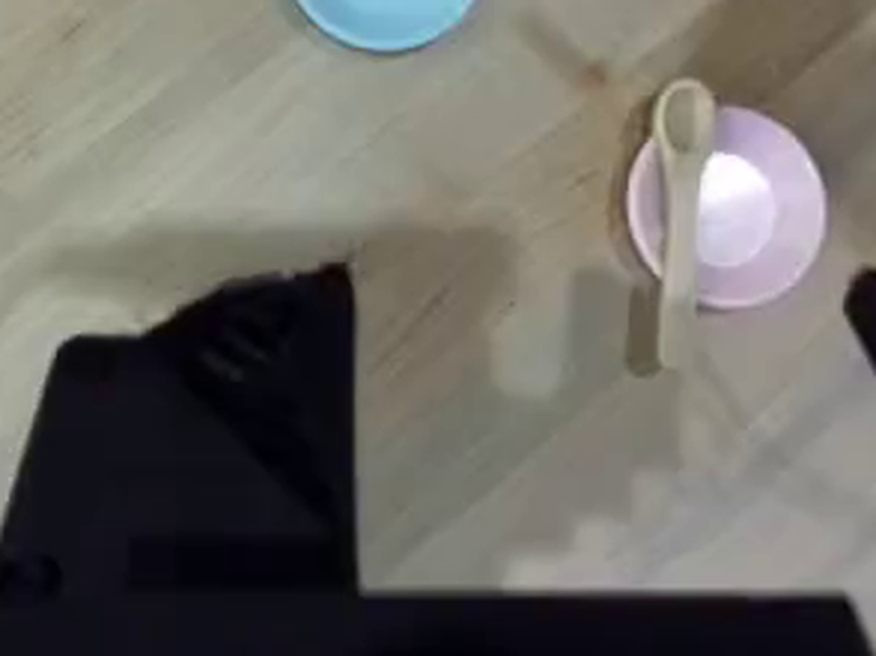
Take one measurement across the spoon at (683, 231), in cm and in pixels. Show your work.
Physical size: about 10.9 cm
Edge pixels: (683, 82), (683, 362)
Apparent size = 362 - 82 = 280 px
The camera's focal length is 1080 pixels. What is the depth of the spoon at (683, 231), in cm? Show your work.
Depth = focal length * physical size / apparent size = 1080 * 10.9 / 280 = 42.0 cm
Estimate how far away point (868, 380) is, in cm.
42.9
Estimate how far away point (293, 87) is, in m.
0.426
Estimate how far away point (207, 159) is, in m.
0.420
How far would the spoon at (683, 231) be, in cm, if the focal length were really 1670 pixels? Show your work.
Depth = focal length * physical size / apparent size = 1670 * 10.9 / 280 = 65.0 cm
